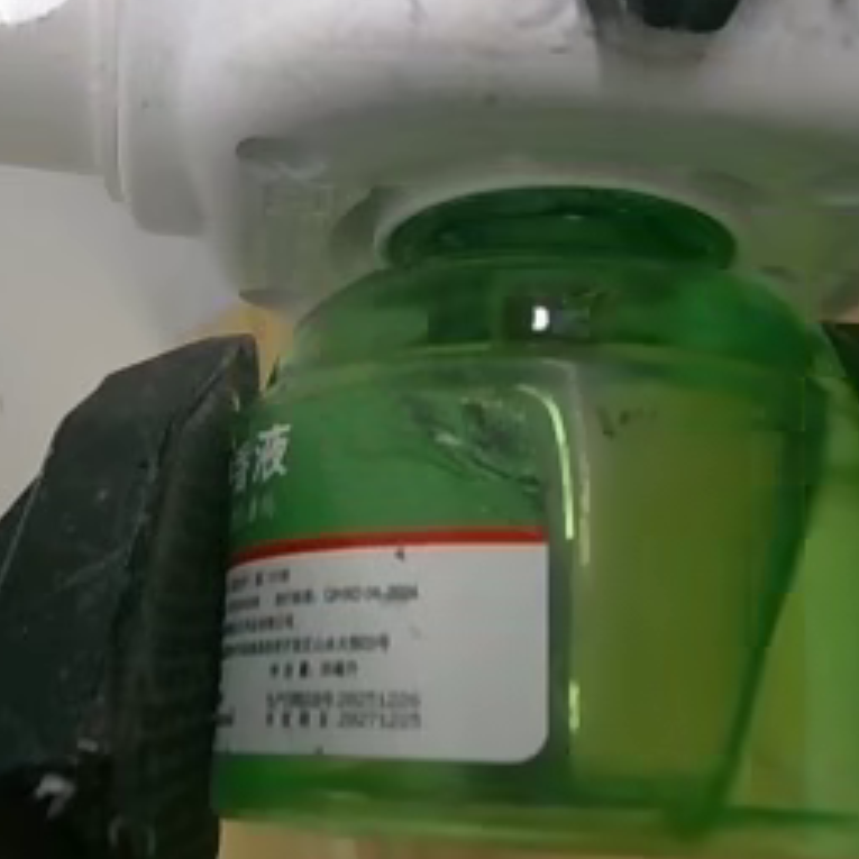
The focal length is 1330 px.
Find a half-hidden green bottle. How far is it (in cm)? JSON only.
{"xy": [567, 587], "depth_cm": 6.8}
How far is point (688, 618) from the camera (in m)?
0.068
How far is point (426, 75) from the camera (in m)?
0.073
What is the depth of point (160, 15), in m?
0.082
